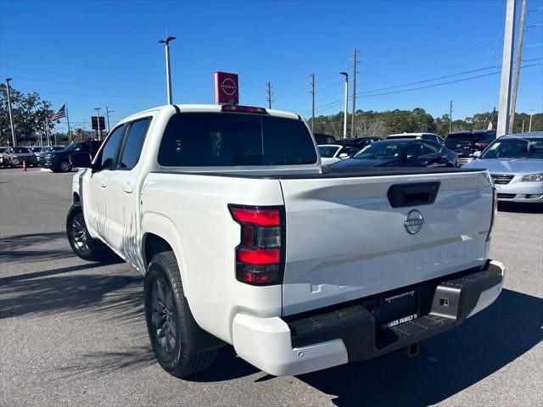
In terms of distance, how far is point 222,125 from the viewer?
12.7 feet

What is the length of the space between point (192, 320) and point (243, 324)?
0.64 meters

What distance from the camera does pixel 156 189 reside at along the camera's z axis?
3.14 m

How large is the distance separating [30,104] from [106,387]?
253 feet

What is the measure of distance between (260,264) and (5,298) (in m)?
3.92

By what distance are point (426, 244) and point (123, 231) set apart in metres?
2.74

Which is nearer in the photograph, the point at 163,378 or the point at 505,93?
the point at 163,378

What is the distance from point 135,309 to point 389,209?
3.02m

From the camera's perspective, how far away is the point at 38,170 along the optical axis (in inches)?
1264

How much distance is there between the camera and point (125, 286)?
5.01 metres

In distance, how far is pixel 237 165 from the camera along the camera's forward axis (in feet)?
12.9

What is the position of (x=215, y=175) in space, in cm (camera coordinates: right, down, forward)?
(-34, -17, 259)

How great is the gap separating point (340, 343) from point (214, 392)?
116cm

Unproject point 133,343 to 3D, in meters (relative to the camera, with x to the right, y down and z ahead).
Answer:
(-1.17, 1.19, 3.61)

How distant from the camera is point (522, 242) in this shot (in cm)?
679

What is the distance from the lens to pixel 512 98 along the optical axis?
2583cm

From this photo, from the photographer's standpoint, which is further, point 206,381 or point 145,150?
point 145,150

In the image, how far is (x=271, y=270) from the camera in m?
2.13

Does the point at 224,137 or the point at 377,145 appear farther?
the point at 377,145

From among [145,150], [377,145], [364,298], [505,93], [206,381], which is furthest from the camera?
[505,93]

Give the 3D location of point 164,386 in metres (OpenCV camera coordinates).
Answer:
(-0.75, 1.28, 2.96)

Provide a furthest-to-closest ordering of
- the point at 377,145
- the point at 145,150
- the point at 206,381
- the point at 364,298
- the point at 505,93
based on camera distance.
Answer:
the point at 505,93 > the point at 377,145 > the point at 145,150 > the point at 206,381 > the point at 364,298

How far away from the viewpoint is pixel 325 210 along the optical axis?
7.29ft
